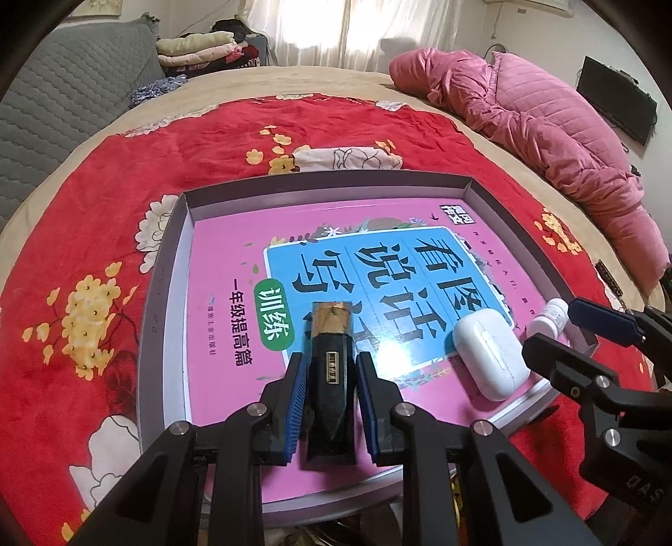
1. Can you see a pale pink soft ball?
no
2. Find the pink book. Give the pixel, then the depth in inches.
(235,252), 7.0 inches
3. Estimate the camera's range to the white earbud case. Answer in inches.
4.9 inches
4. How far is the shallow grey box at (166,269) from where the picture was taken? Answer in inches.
5.6 inches
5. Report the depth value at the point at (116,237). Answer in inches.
6.8 inches
